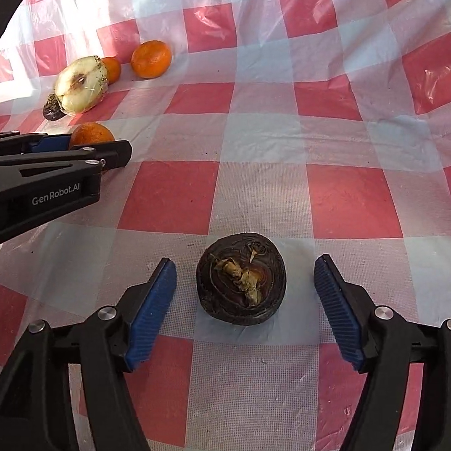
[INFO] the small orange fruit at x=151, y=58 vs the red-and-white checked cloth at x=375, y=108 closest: red-and-white checked cloth
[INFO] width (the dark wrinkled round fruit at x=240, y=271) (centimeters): 3.7
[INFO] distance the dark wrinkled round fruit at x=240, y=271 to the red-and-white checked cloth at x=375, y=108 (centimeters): 18.8
